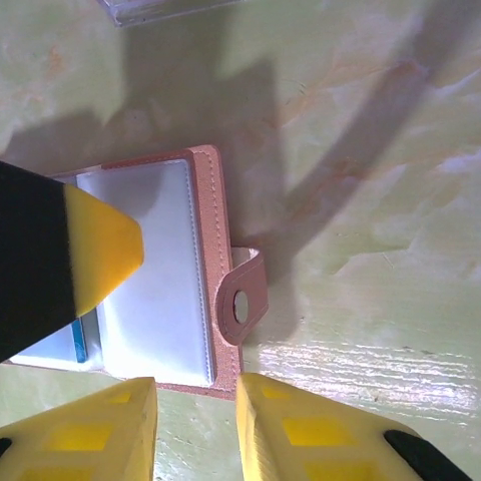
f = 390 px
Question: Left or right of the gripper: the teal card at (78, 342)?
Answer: Left, no doubt.

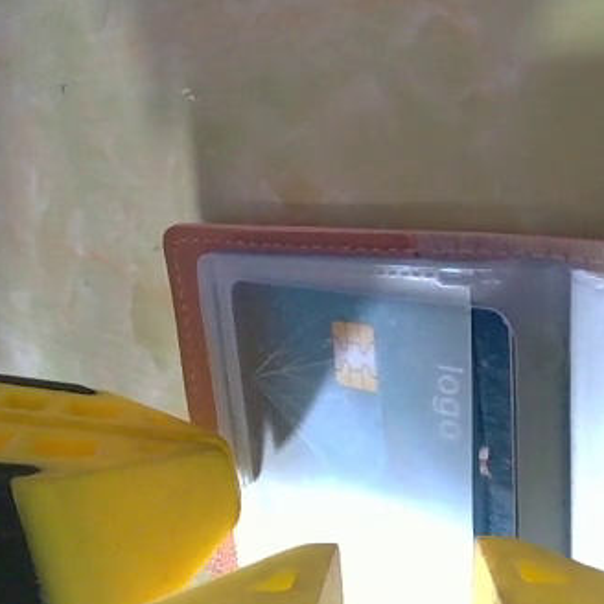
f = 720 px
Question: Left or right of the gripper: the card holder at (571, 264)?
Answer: Right, no doubt.

